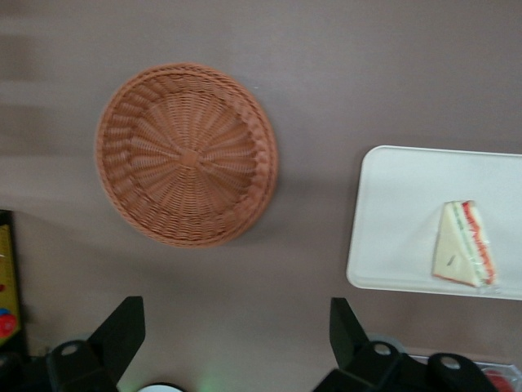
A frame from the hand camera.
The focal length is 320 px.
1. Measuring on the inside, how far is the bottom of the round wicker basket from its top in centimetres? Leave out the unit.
4.7
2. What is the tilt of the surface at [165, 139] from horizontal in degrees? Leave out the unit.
1
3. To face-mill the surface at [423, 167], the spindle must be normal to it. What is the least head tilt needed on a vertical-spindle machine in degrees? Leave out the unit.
0
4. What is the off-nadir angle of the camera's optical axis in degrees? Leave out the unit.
14
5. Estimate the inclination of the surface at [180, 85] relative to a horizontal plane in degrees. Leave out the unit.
55
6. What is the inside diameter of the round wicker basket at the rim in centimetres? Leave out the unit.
27.5
